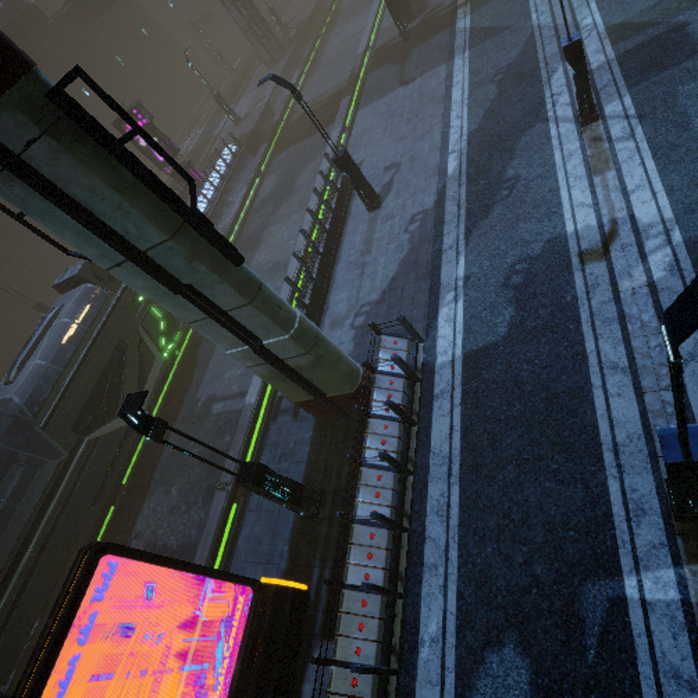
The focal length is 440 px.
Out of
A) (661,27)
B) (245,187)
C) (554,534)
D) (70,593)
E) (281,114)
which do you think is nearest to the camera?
(70,593)

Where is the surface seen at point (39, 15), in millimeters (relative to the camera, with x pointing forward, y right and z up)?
(36026, -24550, 26627)

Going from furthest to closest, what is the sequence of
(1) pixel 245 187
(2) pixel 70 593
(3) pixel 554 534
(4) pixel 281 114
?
(4) pixel 281 114 → (1) pixel 245 187 → (3) pixel 554 534 → (2) pixel 70 593

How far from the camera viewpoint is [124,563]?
15.8 meters

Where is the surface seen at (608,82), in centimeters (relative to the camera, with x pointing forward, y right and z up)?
(1326, 813, 835)

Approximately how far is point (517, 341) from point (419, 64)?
18264 mm

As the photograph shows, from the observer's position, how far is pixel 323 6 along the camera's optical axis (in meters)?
43.5

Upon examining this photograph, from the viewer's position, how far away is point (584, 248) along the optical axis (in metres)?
10.6

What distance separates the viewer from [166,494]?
54.3 feet

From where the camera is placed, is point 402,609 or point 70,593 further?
point 402,609

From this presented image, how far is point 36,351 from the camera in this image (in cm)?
1740

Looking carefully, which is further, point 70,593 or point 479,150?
point 479,150

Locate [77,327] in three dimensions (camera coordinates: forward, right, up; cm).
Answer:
(1655, -974, 82)

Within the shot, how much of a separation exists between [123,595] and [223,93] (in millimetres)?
44003

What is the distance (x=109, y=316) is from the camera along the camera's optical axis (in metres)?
17.3

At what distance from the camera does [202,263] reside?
25.1 ft

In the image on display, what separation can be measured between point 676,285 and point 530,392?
145 inches

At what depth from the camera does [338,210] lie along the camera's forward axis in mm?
17448

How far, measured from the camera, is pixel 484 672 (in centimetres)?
740

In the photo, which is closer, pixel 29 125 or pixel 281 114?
pixel 29 125

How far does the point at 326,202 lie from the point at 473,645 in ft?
47.1

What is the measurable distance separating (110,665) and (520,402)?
14.1 meters

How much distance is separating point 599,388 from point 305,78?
3528cm
